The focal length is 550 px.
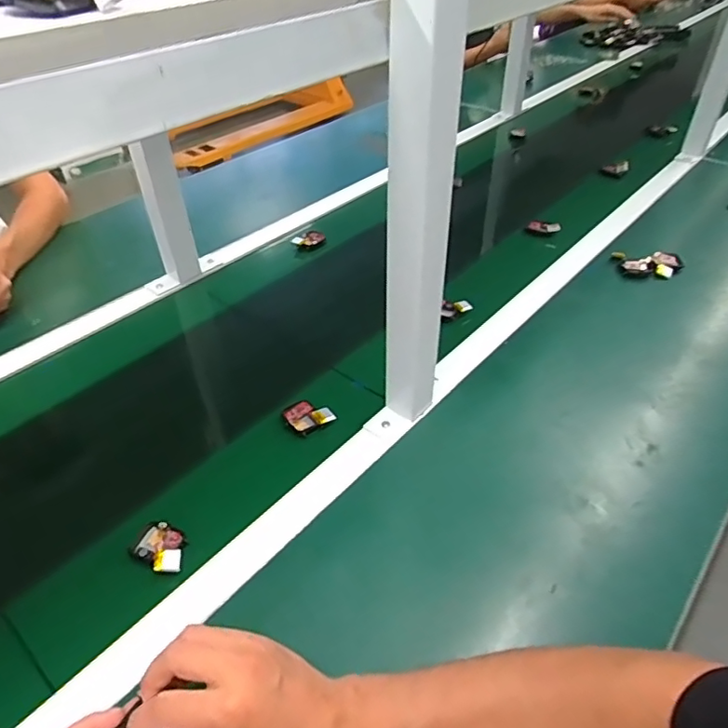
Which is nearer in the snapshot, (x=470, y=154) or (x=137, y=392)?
(x=137, y=392)

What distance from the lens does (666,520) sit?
0.531 meters

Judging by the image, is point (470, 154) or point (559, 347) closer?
point (559, 347)

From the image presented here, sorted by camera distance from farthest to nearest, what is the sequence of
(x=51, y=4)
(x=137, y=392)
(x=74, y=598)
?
(x=137, y=392) → (x=74, y=598) → (x=51, y=4)

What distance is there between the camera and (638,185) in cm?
102.2

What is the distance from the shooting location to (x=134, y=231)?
1001 mm

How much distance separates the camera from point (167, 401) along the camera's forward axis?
1143 millimetres

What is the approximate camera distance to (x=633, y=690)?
13.31 inches

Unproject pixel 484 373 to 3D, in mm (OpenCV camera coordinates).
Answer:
(141, 11, 643)

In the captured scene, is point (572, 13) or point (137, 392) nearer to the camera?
point (137, 392)

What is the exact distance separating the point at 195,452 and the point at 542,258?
2.614ft

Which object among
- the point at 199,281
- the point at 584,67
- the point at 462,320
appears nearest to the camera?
the point at 462,320

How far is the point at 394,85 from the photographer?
1.332 ft

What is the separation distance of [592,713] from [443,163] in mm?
394

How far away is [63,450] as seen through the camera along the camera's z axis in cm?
106.6

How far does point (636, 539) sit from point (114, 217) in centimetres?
94.0

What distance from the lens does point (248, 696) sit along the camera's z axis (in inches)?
13.06

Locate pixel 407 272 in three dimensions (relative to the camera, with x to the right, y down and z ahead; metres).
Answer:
(0.039, -0.083, 0.497)

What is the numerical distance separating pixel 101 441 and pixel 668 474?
39.25 inches

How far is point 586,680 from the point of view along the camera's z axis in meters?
0.348

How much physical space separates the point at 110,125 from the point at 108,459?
976 mm

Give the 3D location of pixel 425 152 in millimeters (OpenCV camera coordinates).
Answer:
(47, -161, 419)

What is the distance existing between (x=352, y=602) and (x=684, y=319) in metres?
0.553
